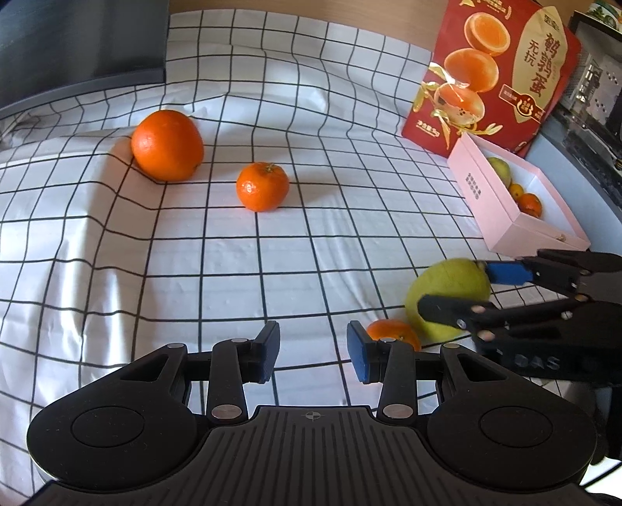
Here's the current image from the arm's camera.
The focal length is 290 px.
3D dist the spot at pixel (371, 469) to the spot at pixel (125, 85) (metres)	0.367
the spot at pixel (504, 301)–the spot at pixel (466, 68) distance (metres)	0.340
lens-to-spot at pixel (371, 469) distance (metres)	0.043
